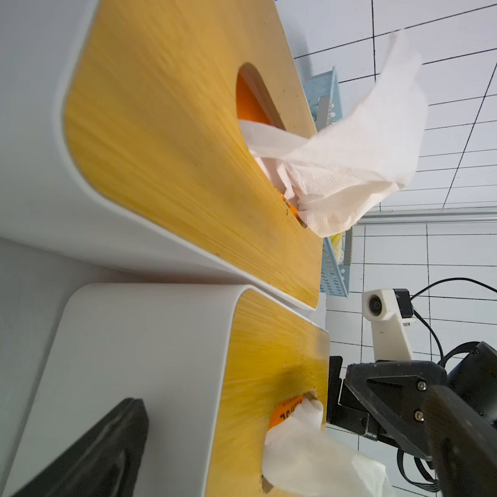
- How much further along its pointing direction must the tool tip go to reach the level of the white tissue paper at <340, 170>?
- 60 mm along the approach axis.
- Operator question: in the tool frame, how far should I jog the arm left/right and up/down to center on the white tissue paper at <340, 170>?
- Move 30 mm to the right and 62 mm up.
